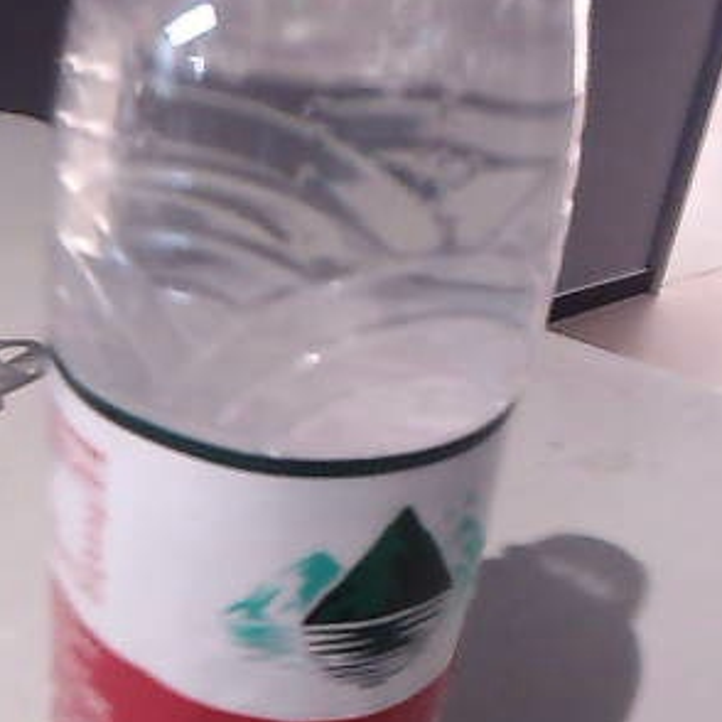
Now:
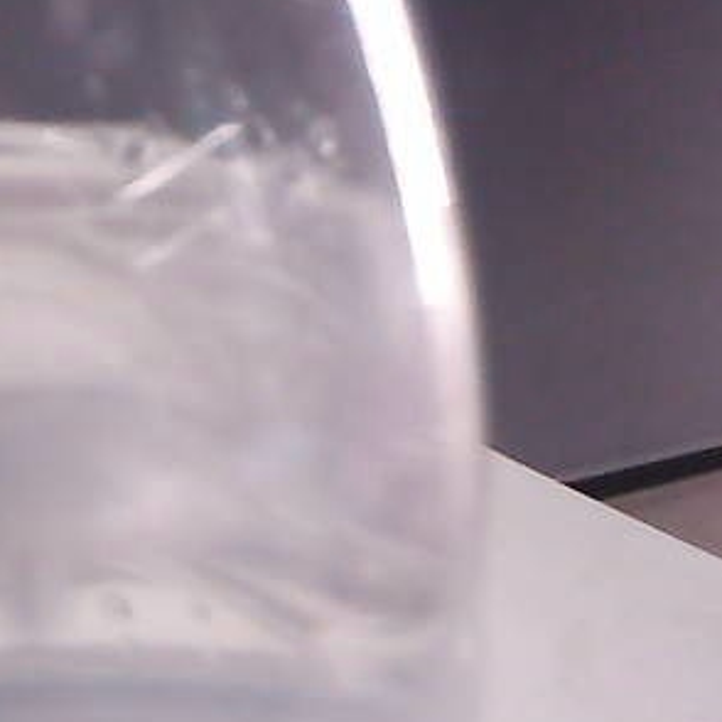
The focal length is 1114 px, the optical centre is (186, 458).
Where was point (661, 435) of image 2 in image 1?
hidden
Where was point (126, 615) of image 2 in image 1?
hidden
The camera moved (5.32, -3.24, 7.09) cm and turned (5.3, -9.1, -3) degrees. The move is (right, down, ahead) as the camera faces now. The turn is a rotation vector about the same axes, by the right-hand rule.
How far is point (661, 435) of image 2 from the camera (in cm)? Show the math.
Match in image 1: hidden, so can't triangulate
Estimated depth ≈ 217.2 cm
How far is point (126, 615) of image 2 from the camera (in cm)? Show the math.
Match in image 1: hidden, so can't triangulate
Estimated depth ≈ 29.6 cm
